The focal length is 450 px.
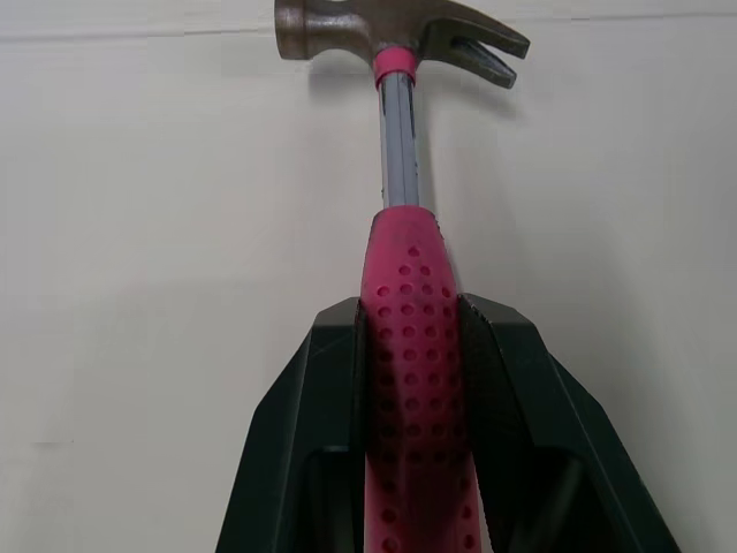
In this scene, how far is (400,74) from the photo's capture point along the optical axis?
13.1 cm

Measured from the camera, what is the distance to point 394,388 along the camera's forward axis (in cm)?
7.9

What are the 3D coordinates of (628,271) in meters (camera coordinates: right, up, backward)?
(0.075, 0.002, -0.130)

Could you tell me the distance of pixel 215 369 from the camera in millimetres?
108

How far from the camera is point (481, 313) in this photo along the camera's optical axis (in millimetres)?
76

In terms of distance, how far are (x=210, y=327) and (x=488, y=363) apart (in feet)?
0.237

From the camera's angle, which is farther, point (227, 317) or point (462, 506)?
point (227, 317)

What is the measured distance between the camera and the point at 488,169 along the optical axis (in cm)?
14.3

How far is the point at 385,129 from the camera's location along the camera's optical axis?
121 millimetres

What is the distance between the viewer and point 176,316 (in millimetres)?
115

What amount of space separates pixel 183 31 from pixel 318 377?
0.157 m

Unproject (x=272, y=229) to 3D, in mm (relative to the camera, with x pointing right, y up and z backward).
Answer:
(-27, 14, -128)

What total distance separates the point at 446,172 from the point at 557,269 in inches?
1.74

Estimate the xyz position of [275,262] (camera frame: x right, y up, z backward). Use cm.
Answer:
(-2.5, 0.4, -12.3)

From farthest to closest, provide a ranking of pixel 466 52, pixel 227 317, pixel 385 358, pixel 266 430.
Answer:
pixel 466 52 → pixel 227 317 → pixel 385 358 → pixel 266 430

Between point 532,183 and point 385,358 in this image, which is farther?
point 532,183

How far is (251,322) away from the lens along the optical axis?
0.372 ft

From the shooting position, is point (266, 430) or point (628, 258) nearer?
point (266, 430)

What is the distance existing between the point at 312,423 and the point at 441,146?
0.109 metres

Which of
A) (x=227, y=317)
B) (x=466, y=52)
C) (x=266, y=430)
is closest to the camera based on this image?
(x=266, y=430)

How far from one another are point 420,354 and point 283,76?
0.116m

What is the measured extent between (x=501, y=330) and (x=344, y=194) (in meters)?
0.077

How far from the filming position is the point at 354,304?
0.277 ft
